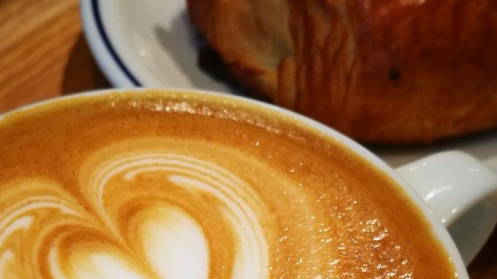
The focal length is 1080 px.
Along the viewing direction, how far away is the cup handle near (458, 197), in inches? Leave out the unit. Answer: 7.7
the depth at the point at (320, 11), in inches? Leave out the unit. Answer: 10.1
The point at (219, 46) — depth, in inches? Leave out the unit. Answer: 10.9
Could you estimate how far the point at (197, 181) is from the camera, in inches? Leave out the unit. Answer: 7.7
